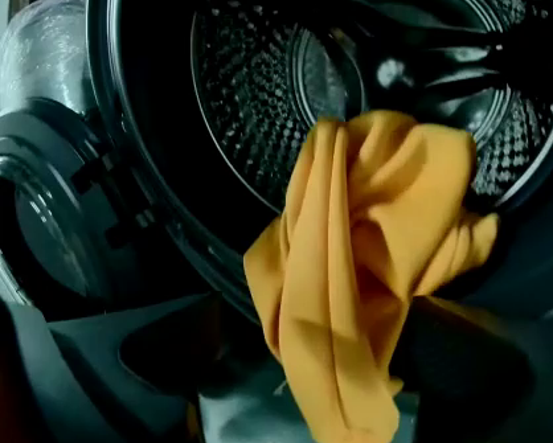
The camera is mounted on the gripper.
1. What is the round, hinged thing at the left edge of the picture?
The machine's open door
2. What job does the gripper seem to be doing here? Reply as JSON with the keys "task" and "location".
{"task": "moving laundry into or out of a machine", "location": "washing machine or dryer opening"}
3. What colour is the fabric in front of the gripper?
The fabric is a yellow-orange colour.
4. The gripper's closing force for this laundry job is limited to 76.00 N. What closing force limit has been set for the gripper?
The gripper's closing force is limited to 76.00 N.
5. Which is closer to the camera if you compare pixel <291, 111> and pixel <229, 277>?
pixel <229, 277>
